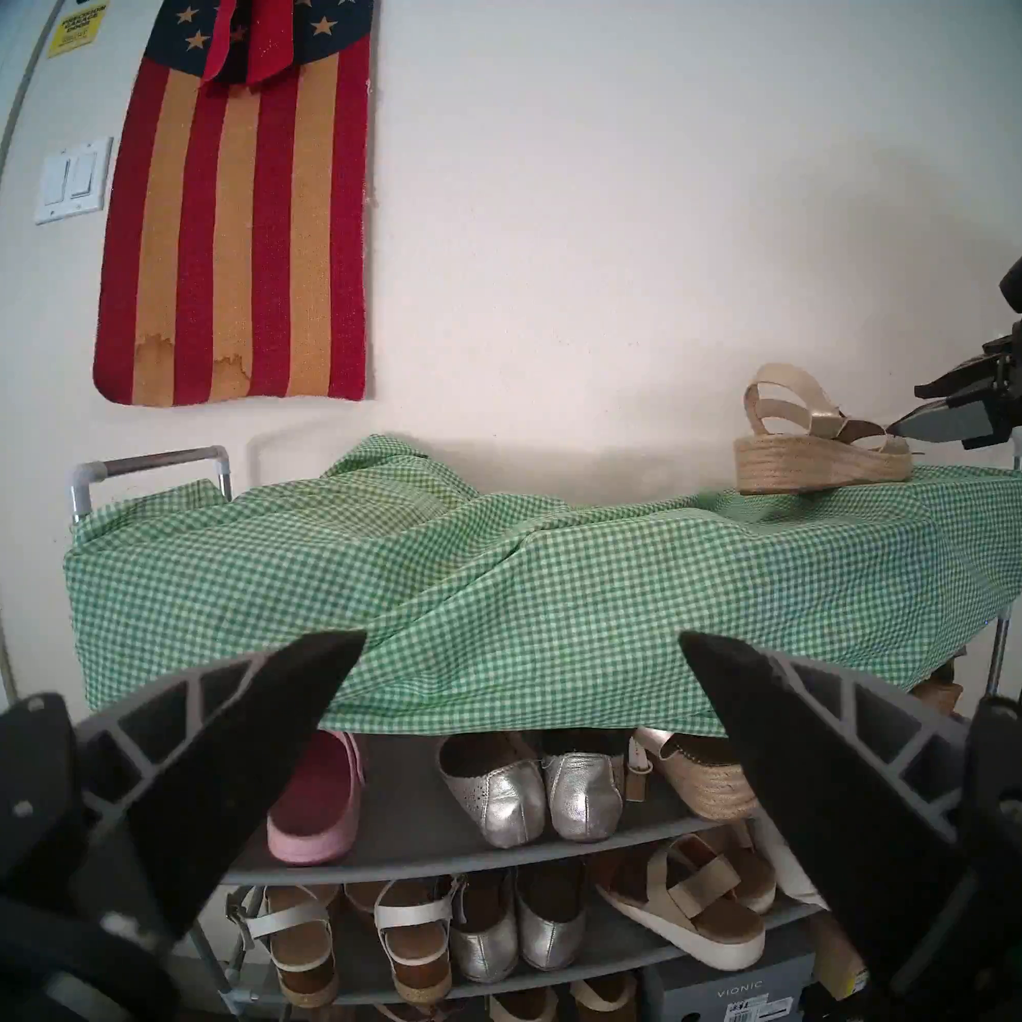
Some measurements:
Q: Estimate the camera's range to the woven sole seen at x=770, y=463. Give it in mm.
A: The camera is 446 millimetres from the woven sole seen at x=770, y=463.
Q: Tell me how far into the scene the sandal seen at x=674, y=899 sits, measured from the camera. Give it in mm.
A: Its depth is about 442 millimetres.
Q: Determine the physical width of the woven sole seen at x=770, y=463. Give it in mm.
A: Around 47 millimetres, I'd say.
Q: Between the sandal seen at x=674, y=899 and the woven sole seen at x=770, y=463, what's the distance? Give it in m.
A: Straight line: 0.433 metres.
